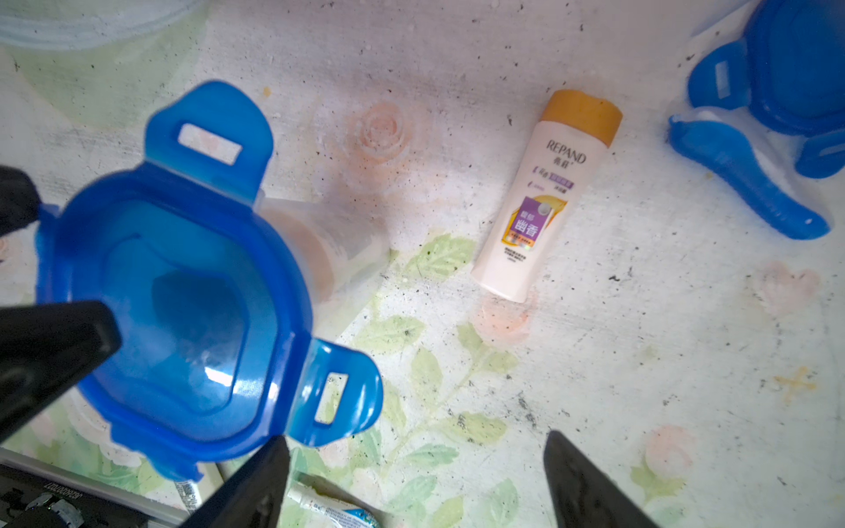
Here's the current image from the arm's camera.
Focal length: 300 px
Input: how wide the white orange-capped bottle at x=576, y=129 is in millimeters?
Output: 37 mm.
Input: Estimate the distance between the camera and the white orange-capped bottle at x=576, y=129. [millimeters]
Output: 169 mm.
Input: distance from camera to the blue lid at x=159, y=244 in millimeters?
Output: 83 mm.
